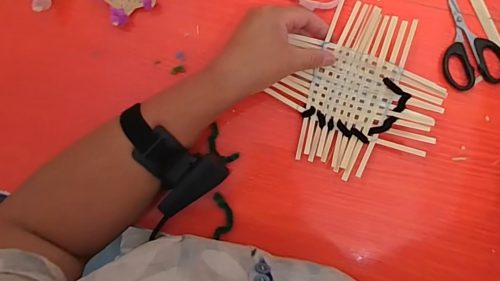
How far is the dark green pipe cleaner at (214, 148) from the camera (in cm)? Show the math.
Endpoints: (211, 124), (236, 159)
Physical size ≈ 4.5 cm
Size in pixels = √((236 - 211)² + (159 - 124)²) = 43 px
Focal length ≈ 370 px
Depth = focal length × physical size / size in pixels = 370 × 4.5 / 43 = 38.7 cm
